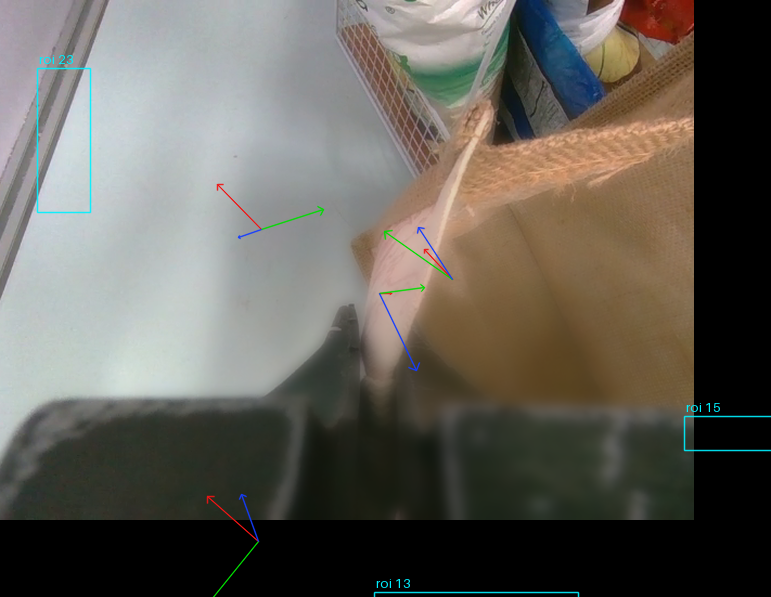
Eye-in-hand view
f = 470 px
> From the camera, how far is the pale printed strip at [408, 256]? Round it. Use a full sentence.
The camera is 5 inches from the pale printed strip at [408, 256].
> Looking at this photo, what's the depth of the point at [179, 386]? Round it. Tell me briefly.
It's 13 inches away.
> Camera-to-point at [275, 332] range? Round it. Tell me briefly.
It's about 14 inches away.
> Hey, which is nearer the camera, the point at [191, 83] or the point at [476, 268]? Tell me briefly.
The point at [476, 268] sits closer.
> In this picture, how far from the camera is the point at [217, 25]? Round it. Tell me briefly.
I'd estimate 18 inches.
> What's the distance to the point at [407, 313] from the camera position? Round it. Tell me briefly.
Looks like 4 inches.
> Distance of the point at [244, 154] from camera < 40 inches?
Yes
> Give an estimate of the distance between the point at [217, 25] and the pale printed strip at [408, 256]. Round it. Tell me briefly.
Straight line: 17 inches.
